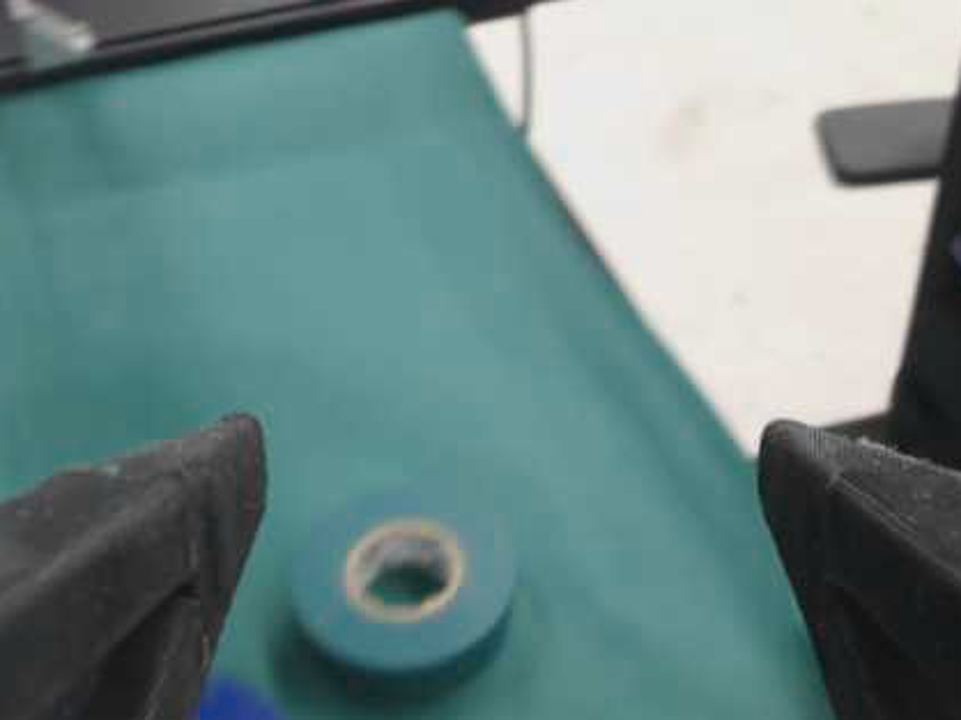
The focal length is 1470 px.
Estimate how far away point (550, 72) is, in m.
2.208
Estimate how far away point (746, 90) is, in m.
2.191
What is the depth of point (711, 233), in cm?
194.6
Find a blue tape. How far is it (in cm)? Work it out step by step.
Location: (410, 649)
Endpoints: (293, 590), (511, 590)
Apparent size = 511 − 293 = 218 px
Physical size ≈ 7.0 cm
Depth = focal length × physical size / apparent size = 1470 × 7.0 / 218 = 47.2 cm
